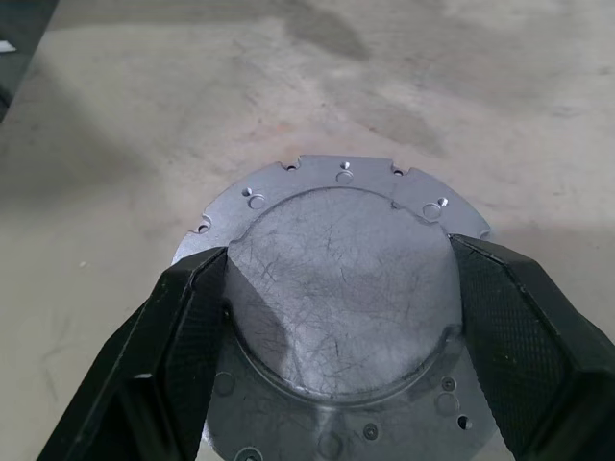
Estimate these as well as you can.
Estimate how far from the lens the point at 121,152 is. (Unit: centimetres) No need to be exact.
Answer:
16 centimetres from the camera.
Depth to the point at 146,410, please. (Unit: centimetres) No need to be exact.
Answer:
Close to 6 centimetres.
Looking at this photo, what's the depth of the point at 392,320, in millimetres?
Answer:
Close to 92 millimetres.
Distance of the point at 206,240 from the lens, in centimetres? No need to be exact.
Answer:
11 centimetres, roughly.
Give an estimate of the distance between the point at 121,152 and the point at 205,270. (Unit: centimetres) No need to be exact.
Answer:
That's roughly 10 centimetres.
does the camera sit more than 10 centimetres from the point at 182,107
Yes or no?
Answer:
Yes
